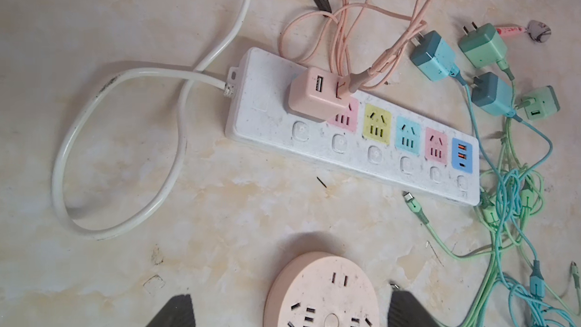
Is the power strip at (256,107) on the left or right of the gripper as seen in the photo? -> left
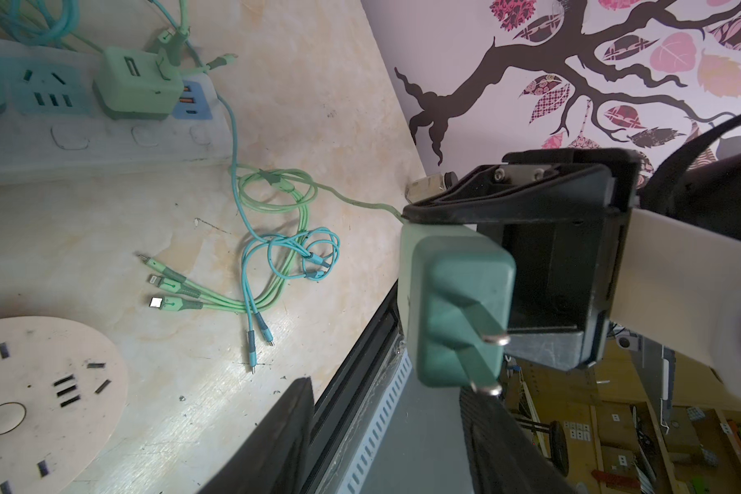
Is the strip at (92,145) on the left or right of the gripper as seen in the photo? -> left
